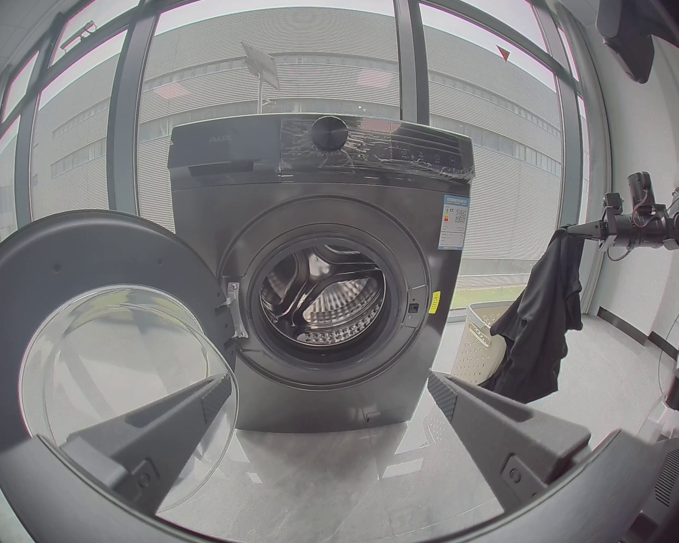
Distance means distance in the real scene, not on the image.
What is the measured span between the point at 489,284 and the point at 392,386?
46.35 inches

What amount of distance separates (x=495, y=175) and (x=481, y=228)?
1.089 ft

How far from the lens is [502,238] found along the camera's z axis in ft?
3.822

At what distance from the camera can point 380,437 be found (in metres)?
0.566

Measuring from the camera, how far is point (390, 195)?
14.18 inches

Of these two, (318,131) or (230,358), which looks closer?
(318,131)

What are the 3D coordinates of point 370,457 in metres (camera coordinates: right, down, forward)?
(0.102, 0.555, 0.502)

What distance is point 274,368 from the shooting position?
1.520 feet

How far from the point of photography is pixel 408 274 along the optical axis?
0.429 meters

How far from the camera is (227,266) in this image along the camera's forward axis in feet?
1.212

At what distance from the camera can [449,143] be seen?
341mm

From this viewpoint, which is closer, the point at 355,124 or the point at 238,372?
the point at 355,124

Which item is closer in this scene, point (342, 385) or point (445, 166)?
point (445, 166)

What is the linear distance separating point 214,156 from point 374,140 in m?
0.273

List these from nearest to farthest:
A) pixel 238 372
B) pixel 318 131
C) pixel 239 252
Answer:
pixel 318 131 < pixel 239 252 < pixel 238 372

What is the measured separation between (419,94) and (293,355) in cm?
111.3

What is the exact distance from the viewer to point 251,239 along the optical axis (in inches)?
14.16

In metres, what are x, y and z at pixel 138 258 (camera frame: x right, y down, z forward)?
(-0.239, -0.015, 0.188)

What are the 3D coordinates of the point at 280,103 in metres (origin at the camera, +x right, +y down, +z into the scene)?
(-0.268, -0.798, 0.808)

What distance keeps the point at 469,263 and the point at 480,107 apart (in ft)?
3.050

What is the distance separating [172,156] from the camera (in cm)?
27.6

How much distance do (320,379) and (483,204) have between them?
1251 mm

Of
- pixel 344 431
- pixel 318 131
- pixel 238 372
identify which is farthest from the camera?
pixel 344 431
